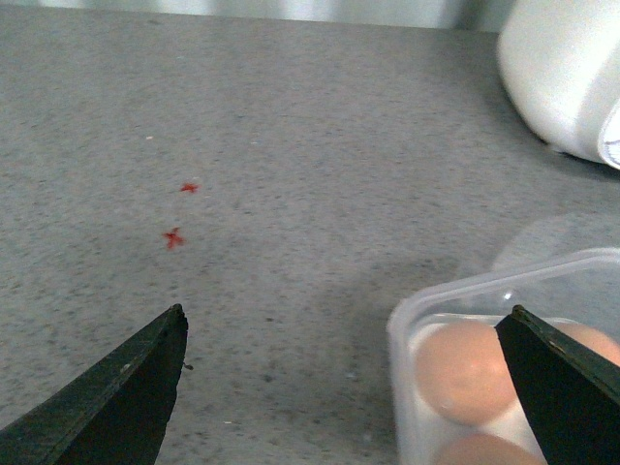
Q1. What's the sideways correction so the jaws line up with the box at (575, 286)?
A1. 163 millimeters to the right.

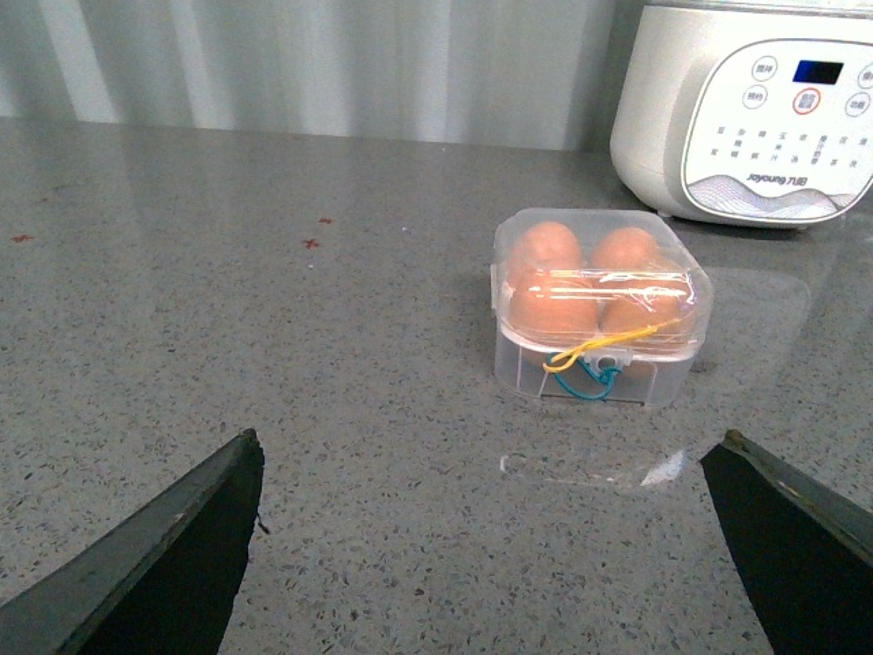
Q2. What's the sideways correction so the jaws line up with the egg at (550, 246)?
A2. 52 millimeters to the right.

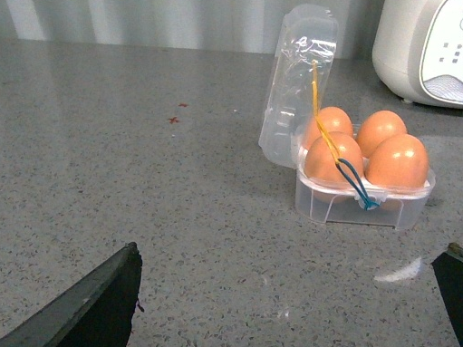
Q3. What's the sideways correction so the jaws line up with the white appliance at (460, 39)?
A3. 228 millimeters to the right.

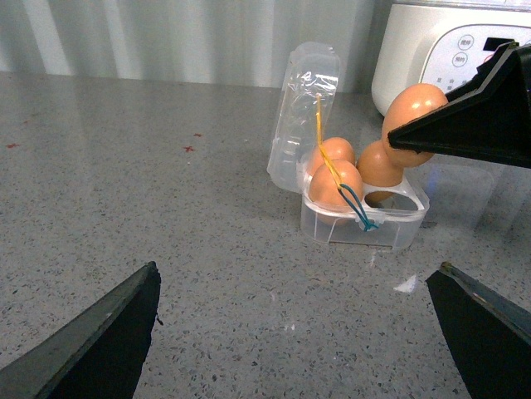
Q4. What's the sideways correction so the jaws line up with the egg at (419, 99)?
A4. 98 millimeters to the right.

